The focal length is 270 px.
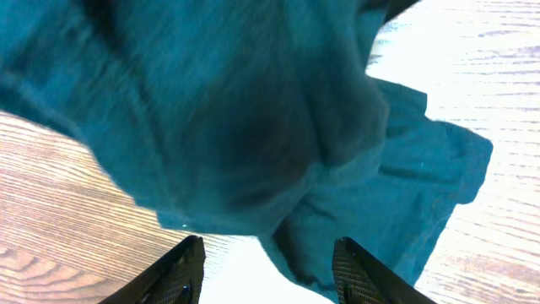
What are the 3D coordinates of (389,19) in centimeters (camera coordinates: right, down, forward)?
(9.9, -10.7, 22.2)

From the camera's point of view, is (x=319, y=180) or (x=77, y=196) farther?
(x=77, y=196)

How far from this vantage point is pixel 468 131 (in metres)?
0.212

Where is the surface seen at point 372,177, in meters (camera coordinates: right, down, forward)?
(0.087, 0.022, 0.227)

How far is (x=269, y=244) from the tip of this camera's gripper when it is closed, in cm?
15.9

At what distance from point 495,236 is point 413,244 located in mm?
61

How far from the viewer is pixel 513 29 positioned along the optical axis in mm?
204

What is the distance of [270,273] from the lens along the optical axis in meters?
0.249

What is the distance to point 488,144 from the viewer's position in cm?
20.9

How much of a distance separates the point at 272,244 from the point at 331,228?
0.176 ft

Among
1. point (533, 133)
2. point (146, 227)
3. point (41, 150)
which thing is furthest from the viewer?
point (41, 150)

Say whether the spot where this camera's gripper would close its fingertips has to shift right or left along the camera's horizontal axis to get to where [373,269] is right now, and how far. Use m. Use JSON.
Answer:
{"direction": "right", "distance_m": 0.026}

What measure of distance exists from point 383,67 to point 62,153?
332 millimetres

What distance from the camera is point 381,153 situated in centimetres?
22.3

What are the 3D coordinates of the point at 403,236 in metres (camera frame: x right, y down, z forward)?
(0.111, 0.070, 0.222)

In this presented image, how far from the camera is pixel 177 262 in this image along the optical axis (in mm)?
72

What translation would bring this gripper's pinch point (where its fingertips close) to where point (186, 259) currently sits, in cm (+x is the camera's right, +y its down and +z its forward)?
(-2.3, -0.4, -1.7)

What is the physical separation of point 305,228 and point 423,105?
5.56 inches

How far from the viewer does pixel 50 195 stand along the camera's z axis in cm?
29.8

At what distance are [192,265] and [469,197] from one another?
0.222m

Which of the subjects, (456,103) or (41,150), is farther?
(41,150)

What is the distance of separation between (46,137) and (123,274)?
0.171 m

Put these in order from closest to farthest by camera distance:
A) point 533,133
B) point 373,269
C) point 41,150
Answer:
1. point 373,269
2. point 533,133
3. point 41,150

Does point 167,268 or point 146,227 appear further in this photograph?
point 146,227

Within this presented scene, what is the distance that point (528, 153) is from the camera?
0.672 ft

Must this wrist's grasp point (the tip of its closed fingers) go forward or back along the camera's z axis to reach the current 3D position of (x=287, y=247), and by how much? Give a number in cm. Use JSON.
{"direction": "forward", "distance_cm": 14.9}

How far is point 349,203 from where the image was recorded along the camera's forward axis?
0.232 metres
